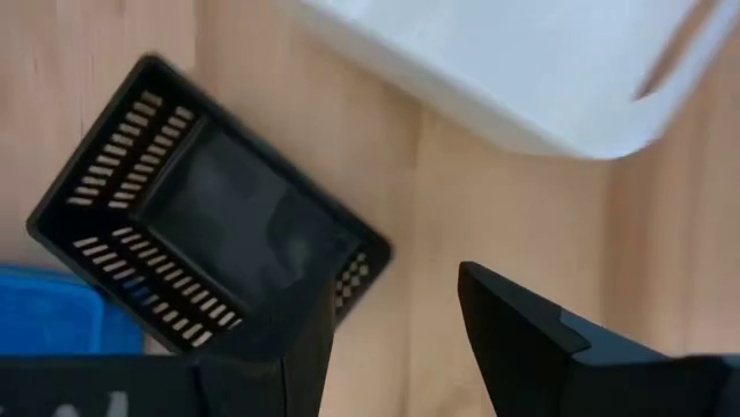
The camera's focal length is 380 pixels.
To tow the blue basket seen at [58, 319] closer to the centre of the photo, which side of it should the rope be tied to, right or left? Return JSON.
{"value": "right"}
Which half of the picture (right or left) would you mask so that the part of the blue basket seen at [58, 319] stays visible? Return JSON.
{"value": "right"}
